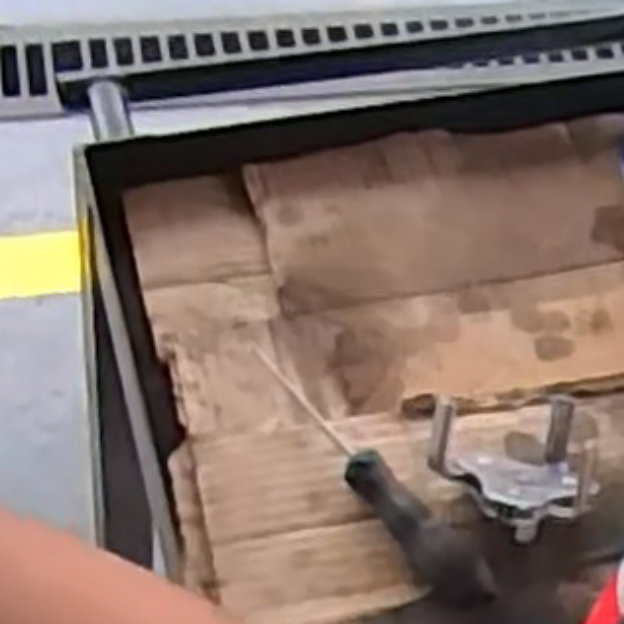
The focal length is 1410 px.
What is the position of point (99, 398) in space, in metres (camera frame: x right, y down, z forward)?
(-0.119, 0.048, 0.800)

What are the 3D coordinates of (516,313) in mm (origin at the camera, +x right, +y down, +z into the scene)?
(122, 1, 838)

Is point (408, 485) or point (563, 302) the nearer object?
point (408, 485)

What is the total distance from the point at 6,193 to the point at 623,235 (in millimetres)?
1283

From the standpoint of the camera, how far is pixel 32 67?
2.22 m

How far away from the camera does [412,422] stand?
2.545ft

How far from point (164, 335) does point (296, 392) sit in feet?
0.28

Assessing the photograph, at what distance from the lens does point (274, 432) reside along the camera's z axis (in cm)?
76.1

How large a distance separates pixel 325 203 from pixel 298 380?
0.452ft

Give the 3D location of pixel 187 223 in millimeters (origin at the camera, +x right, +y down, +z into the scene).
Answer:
(-76, -55, 870)

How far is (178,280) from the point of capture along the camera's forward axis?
0.84 m

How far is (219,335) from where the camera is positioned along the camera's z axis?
812mm

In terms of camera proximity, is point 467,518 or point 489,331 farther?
point 489,331

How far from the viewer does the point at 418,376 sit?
795 millimetres

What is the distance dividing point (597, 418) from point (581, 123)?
0.24m

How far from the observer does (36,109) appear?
2.12 meters

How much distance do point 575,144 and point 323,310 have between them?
22.1 centimetres

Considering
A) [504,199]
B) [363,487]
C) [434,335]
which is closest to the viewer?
[363,487]

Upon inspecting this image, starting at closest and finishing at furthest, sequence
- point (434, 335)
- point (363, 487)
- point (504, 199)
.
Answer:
point (363, 487) < point (434, 335) < point (504, 199)

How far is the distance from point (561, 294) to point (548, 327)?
3.0cm

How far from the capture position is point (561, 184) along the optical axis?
90.9 centimetres

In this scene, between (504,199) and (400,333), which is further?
(504,199)

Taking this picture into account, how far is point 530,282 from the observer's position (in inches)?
33.65
